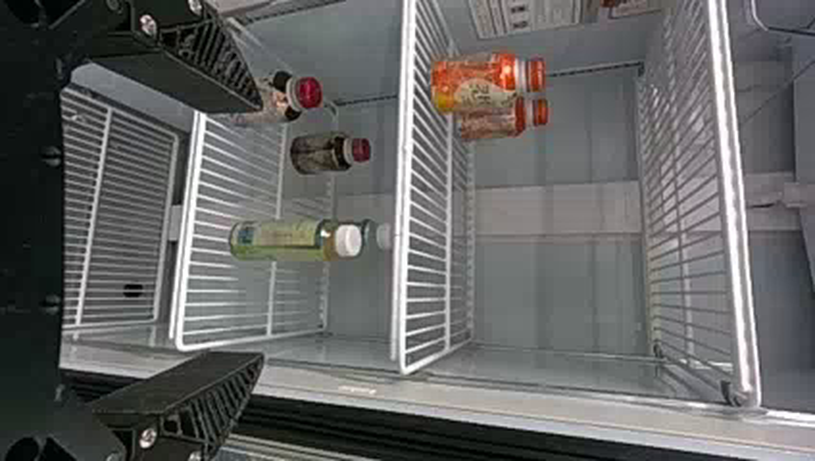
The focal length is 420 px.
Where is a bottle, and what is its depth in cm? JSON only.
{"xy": [316, 239], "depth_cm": 52.5}
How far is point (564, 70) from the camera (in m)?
0.701
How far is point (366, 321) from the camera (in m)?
0.774
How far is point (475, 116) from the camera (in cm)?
60.4
